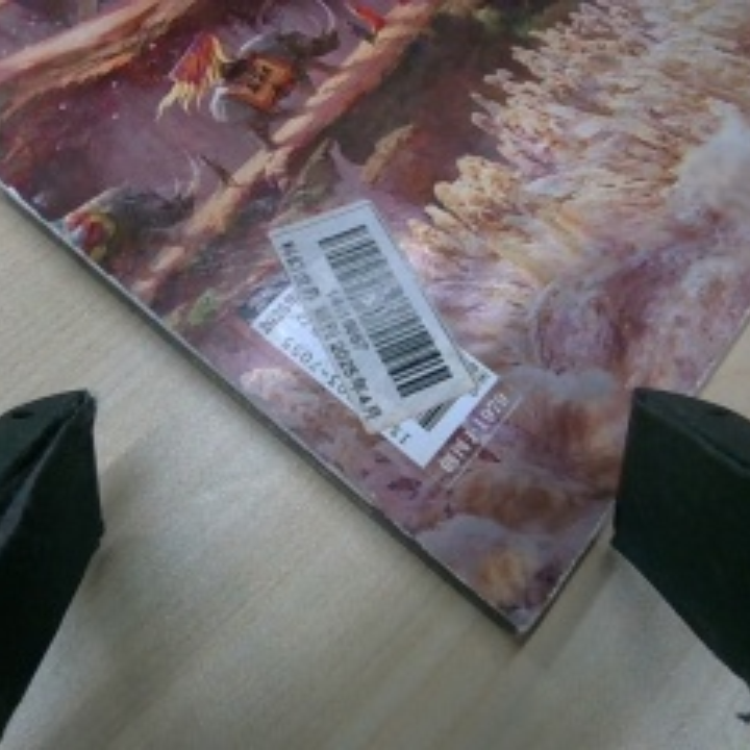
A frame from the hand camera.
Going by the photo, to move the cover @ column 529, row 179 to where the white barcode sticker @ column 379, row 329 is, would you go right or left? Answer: Left.
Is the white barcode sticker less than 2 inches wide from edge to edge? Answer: Yes.
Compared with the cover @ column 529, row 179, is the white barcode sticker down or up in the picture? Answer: Down.
